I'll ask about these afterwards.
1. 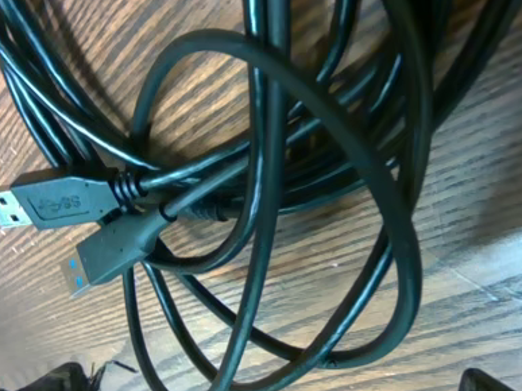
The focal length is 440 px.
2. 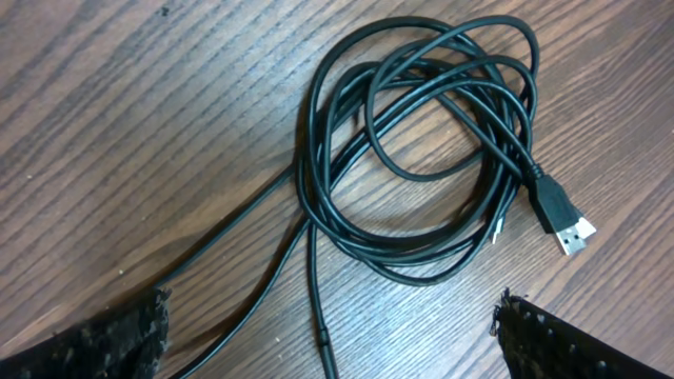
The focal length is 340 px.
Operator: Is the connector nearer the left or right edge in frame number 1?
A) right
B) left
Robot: B
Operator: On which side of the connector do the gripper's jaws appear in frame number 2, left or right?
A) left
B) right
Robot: A
